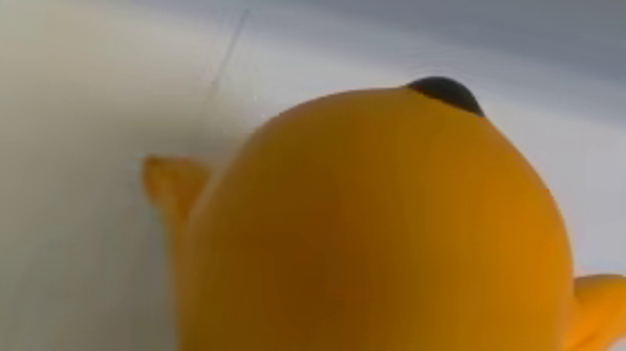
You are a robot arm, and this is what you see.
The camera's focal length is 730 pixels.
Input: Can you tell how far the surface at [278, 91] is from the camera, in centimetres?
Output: 24.3 centimetres
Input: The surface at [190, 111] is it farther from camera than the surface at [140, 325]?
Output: Yes
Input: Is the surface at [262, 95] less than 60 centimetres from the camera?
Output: Yes
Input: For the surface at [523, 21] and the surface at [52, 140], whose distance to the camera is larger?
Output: The surface at [523, 21]
